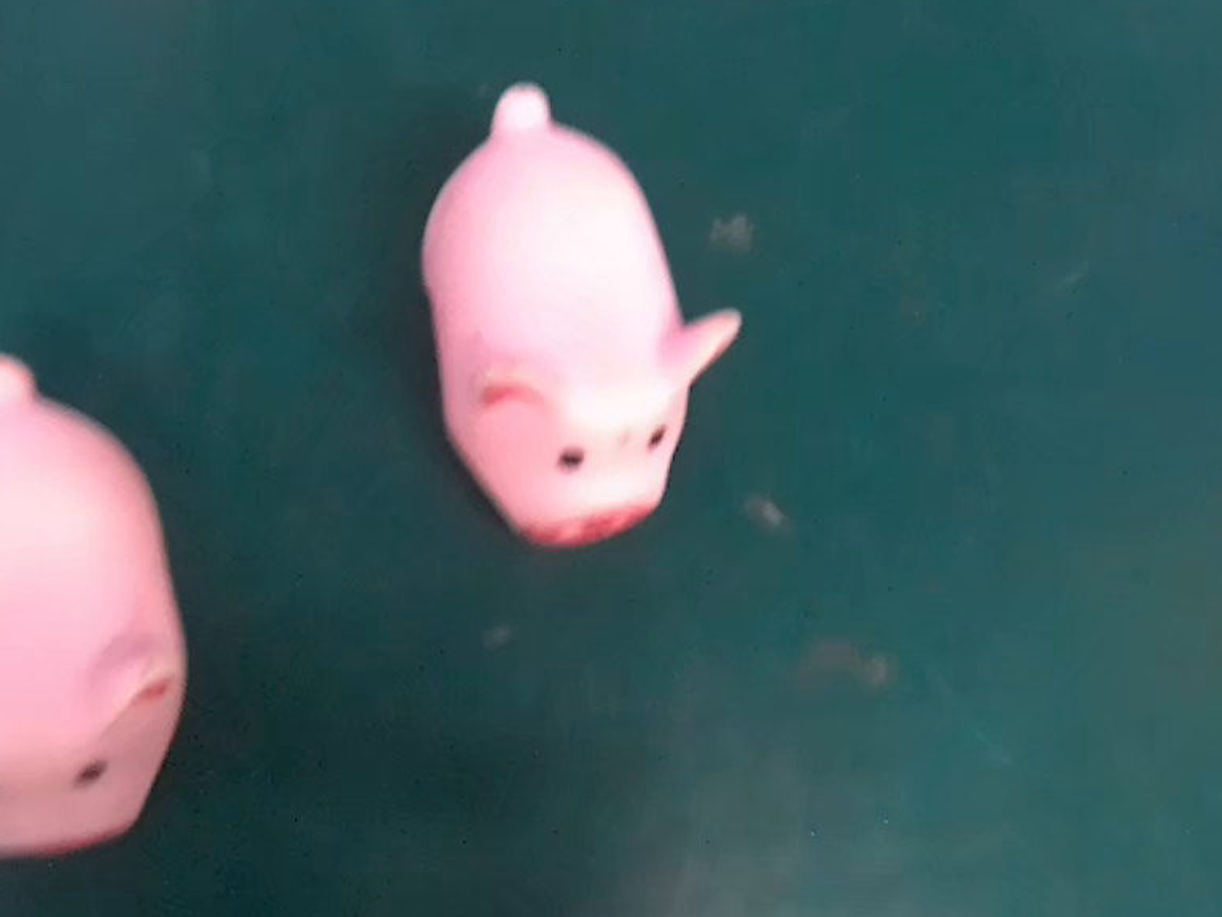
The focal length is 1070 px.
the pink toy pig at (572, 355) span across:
0.04 meters.
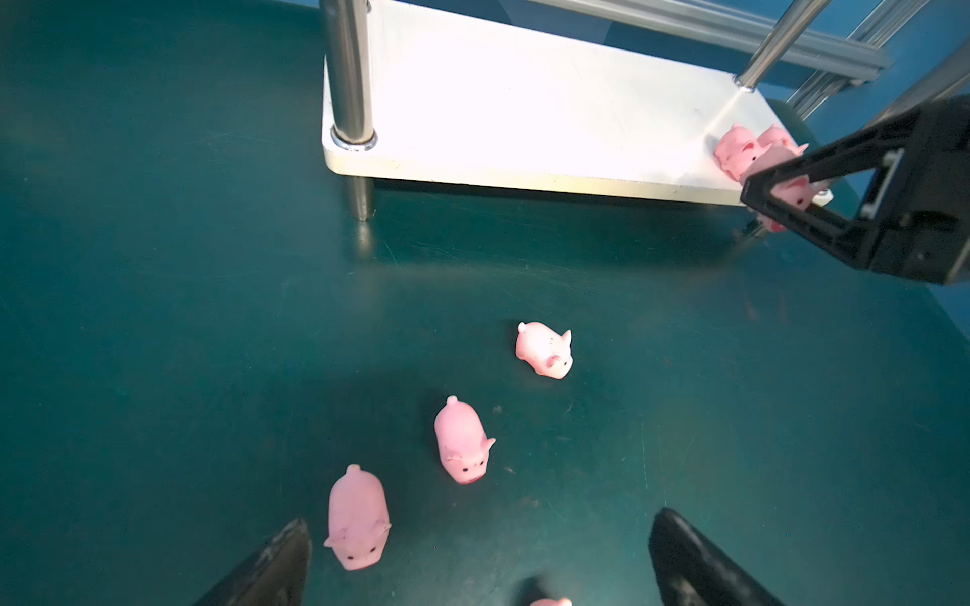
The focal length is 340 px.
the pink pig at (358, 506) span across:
0.03 meters.
